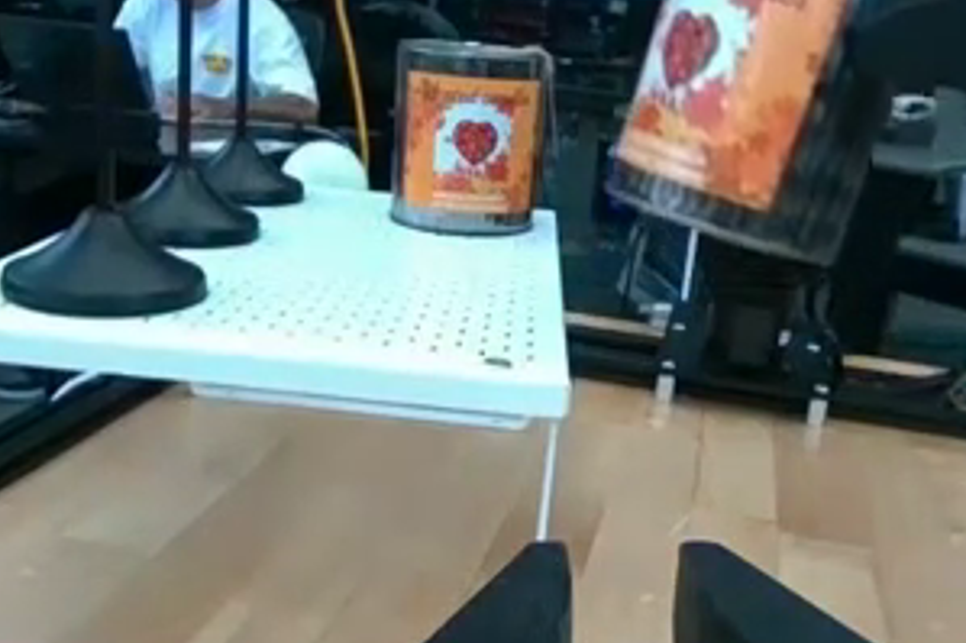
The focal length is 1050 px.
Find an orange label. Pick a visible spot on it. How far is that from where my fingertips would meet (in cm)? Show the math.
Where the fingertips would meet: at (616, 587), depth ≈ 11.0 cm
Orange label: at (751, 11), depth ≈ 28.0 cm
Ahead = object depth - fingertip depth = 28.0 - 11.0 = 17.0 cm
Right of the fingertips ≈ 5.2 cm
Down from the fingertips ≈ -12.5 cm
Straight-line distance = √(ahead² + right² + down²) = √(17.0² + 5.2² + (-12.5)²) = 21.7 cm
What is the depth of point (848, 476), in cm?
63.0
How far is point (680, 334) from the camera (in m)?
0.754
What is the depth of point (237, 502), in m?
0.521
